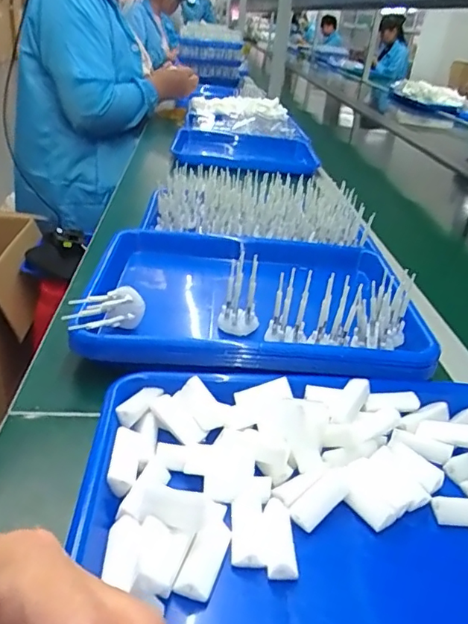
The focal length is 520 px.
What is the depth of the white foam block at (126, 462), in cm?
34.6
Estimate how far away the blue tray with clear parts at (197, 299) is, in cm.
53.8
